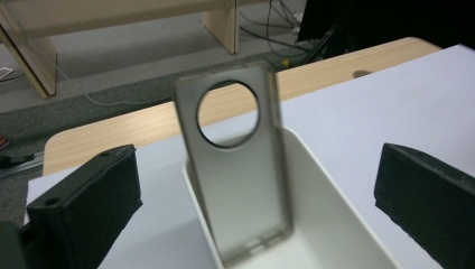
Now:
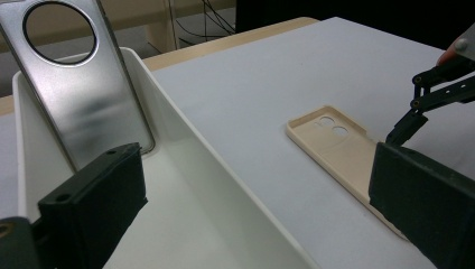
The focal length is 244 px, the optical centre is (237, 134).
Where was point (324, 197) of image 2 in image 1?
out of view
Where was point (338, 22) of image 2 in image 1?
[464, 54]
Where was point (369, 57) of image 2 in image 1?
out of view
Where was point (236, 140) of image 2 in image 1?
[376, 229]
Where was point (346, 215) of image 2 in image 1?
out of view
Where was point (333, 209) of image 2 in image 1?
out of view
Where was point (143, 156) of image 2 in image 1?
[278, 239]
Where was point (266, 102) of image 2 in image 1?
hidden
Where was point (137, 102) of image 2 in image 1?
[283, 184]
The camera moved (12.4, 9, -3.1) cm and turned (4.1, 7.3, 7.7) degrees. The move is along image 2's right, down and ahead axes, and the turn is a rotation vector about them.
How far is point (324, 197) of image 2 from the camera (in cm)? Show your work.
Match in image 1: out of view, so can't triangulate
Depth: about 23.1 cm
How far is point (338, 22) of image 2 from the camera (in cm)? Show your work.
Match in image 1: (464, 54)
Lens distortion: small
Without the rotation = (464, 54) rotated by (-4.1, -7.3, -7.7) degrees = (398, 55)
Parallax in x = 398 - 338 = 60 px
Pixels from centre = 398 - 237 = 161 px
Depth = (focal length * move right - pixels from centre * move ahead) / parallax = (244 * 12.4 - 161 * (-3.1)) / 60 = (3025.6 - (-499.1)) / 60 = 3524.7 / 60 = 58.7 cm
